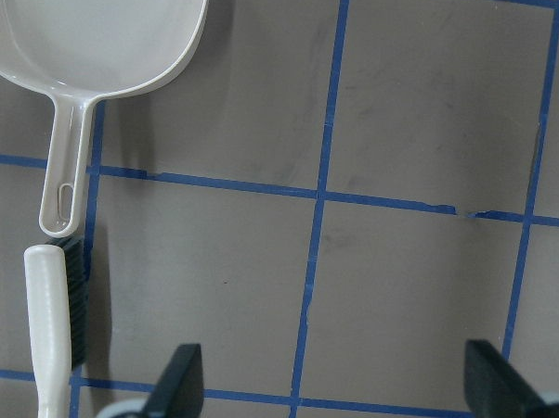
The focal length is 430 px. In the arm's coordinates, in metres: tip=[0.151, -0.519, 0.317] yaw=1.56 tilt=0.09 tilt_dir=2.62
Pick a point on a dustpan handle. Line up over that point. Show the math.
Dustpan handle: pixel (72, 119)
Spot straight below the gripper: (299, 242)
Error right in the image ≈ -0.220 m
Error up in the image ≈ 0.131 m
Image right, in the arm's axes = (cos(yaw), sin(yaw)) = (cos(1.56), sin(1.56)) = (0.011, 1.000)
Image up, in the arm's axes = (-sin(yaw), cos(yaw)) = (-1.000, 0.011)
Move = error right * image right + error up * image up = -0.220 * (0.011, 1.000) + 0.131 * (-1.000, 0.011) = (-0.133, -0.219) m
New position = tip + move = (0.151, -0.519) + (-0.133, -0.219) = (0.018, -0.738) m
Length of the move = sqrt((-0.133)^2 + (-0.219)^2) = 0.256 m
Lined up already (within 0.02 m)? 0.256 >= 0.02, so no
